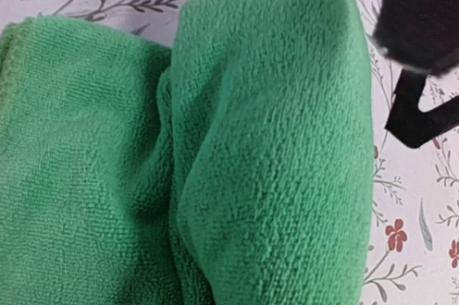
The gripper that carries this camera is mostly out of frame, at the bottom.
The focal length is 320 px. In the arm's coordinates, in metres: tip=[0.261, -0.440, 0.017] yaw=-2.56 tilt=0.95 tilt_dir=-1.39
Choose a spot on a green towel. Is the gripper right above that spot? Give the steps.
Green towel: pixel (159, 179)
Where the gripper would land: (274, 300)
Error right in the image ≈ -0.037 m
Error up in the image ≈ 0.038 m
Image right, in the arm's axes = (cos(yaw), sin(yaw)) = (cos(-2.56), sin(-2.56)) = (-0.836, -0.549)
Image up, in the arm's axes = (-sin(yaw), cos(yaw)) = (0.549, -0.836)
Move = error right × image right + error up × image up = -0.037 × (-0.836, -0.549) + 0.038 × (0.549, -0.836) = (0.052, -0.011) m
Target = tip + move = (0.261, -0.440) + (0.052, -0.011) = (0.313, -0.451) m
Distance to move = √(0.052² + (-0.011)²) = 0.053 m
Lined up (within 0.02 m)? 0.053 ≥ 0.02, so no
